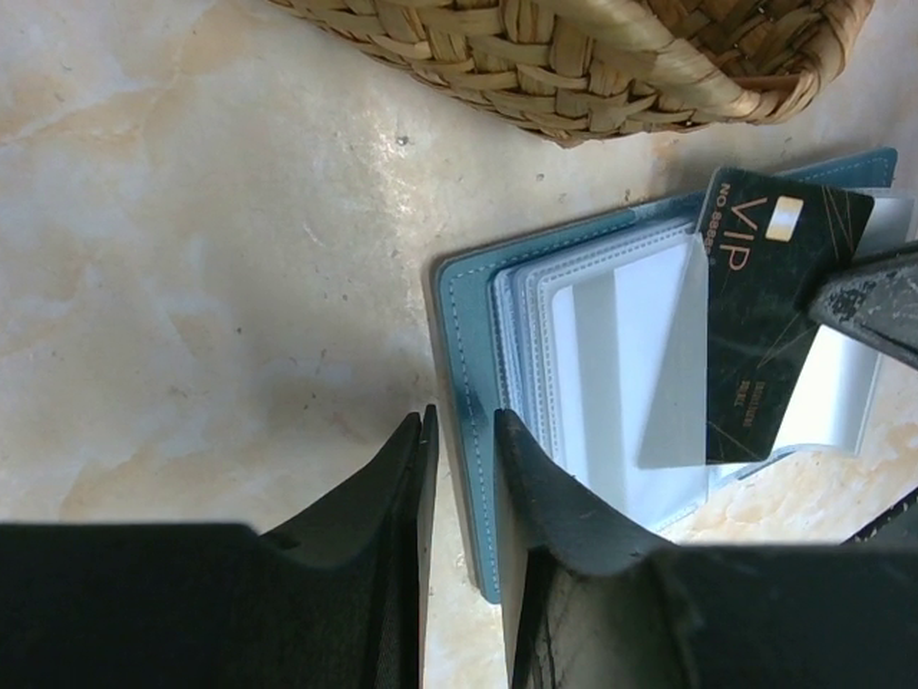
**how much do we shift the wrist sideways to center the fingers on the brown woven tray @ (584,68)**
right 0.7 inches

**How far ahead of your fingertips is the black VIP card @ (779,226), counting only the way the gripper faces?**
1.9 inches

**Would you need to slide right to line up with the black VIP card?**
yes

